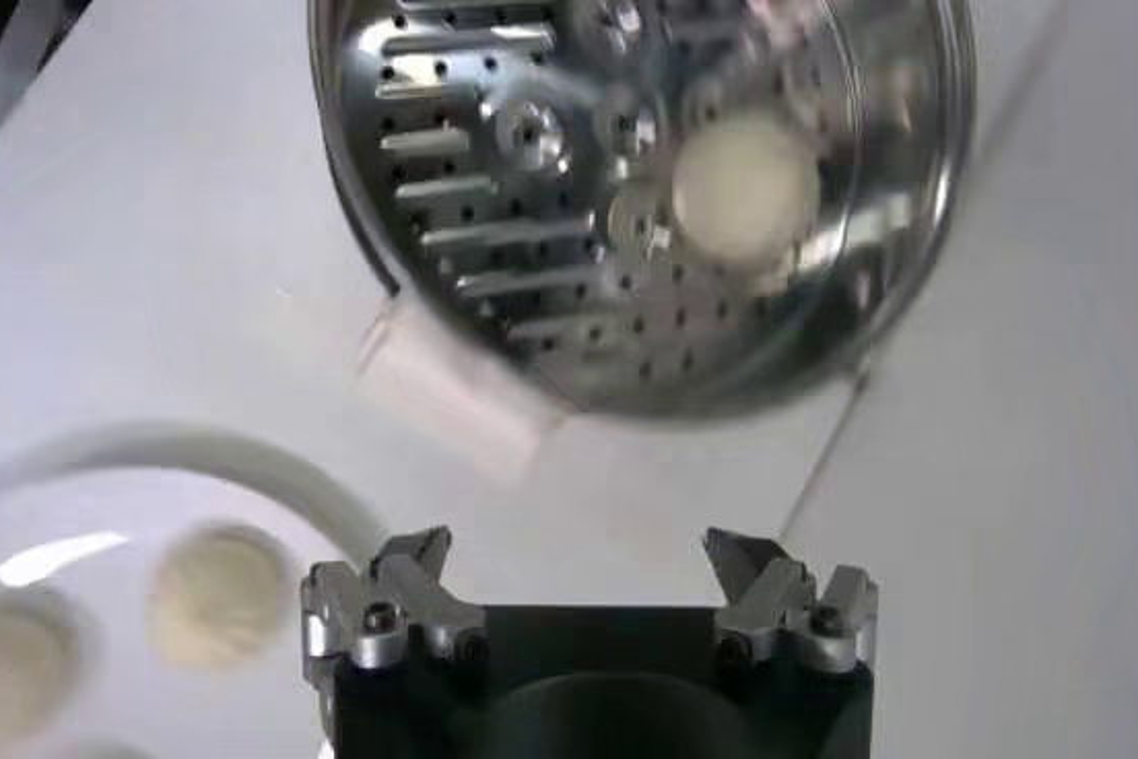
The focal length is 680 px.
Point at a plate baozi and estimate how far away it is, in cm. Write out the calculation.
Location: (219, 595)
Edge pixels: (218, 529), (218, 667)
Size in pixels = 667 - 529 = 138 px
True size ~ 9.1 cm
Distance from the camera = focal length * true size / size in pixels = 680 * 9.1 / 138 = 44.8 cm
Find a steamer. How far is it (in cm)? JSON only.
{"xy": [501, 188], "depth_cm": 33.0}
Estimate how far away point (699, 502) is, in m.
0.519
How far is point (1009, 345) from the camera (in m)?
0.589
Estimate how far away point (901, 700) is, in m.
0.567
